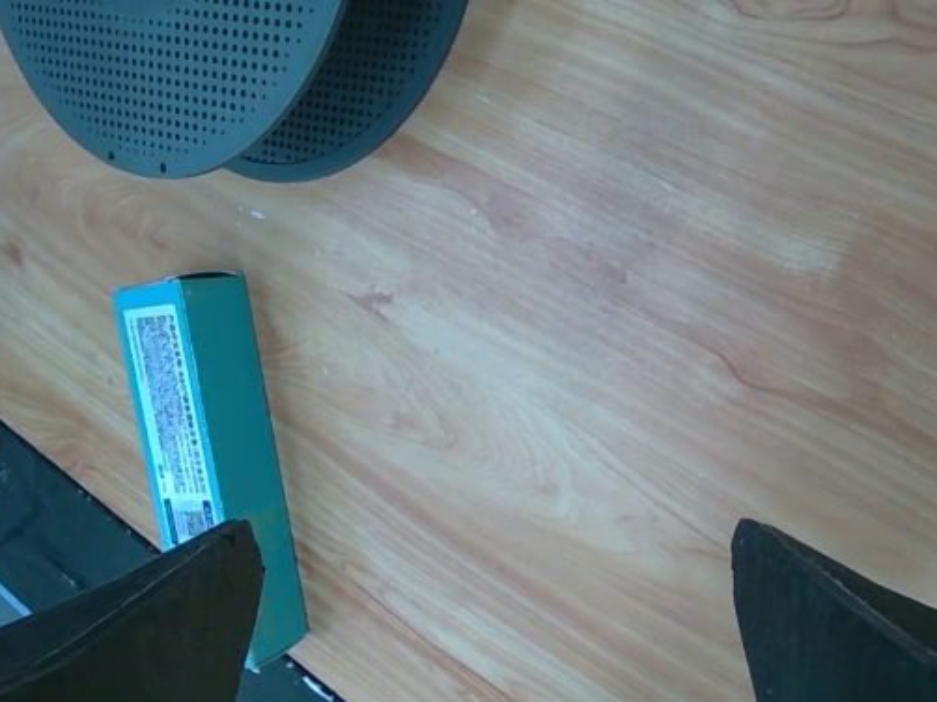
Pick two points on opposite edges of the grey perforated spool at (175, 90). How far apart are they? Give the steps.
Actual size ~ 15.9 cm
Endpoints: (34, 90), (424, 90)
Size in the image = 424 - 34 = 390 px
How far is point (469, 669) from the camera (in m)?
0.372
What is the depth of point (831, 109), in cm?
24.4
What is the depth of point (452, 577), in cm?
36.3
